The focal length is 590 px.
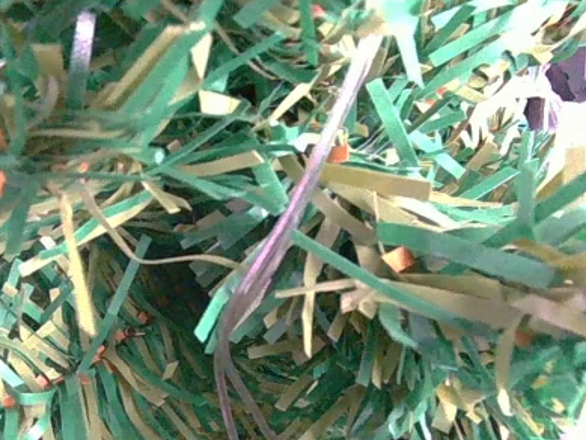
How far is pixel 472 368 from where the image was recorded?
67 mm

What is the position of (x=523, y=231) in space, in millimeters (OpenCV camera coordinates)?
(24, 1, 67)

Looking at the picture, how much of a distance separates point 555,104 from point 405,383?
1.240 ft

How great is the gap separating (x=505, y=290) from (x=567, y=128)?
38.9cm

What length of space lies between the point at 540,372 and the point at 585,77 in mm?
415

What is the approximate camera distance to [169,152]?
0.07 m

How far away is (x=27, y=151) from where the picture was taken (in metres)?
0.06

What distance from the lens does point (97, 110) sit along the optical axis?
2.35 inches

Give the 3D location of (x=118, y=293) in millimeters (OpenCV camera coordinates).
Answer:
(-26, 11, 87)

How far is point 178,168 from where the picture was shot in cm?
7.2

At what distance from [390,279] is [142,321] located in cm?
4.2

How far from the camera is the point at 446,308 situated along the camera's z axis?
0.06 m

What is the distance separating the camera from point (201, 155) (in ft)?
0.24

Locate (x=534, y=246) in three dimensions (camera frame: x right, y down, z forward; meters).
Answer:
(0.025, 0.003, 0.065)

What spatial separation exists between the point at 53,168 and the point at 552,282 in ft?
0.17

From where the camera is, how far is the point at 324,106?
0.253 feet

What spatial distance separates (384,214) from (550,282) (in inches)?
0.73

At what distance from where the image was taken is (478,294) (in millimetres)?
63
